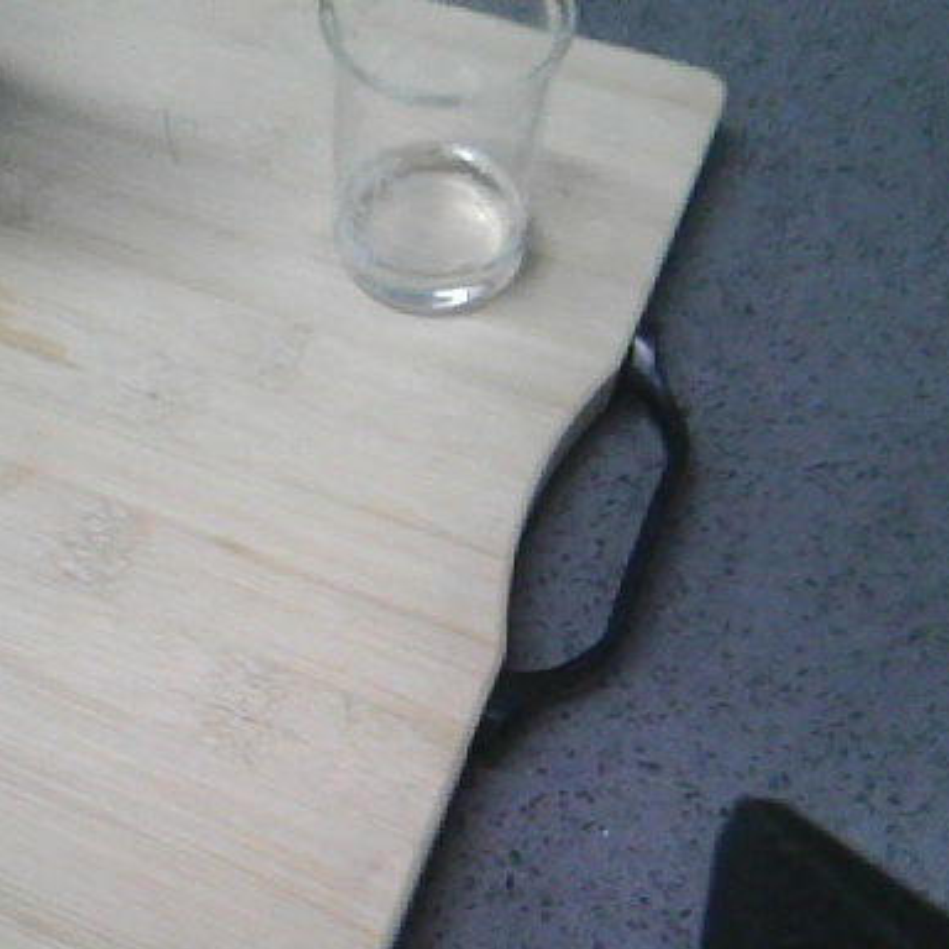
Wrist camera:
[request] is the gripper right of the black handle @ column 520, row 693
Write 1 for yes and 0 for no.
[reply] 0
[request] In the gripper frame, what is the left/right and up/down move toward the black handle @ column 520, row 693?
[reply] Right 3.9 cm, down 3.4 cm.
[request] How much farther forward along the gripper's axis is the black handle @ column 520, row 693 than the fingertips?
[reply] Approximately 11.2 cm.
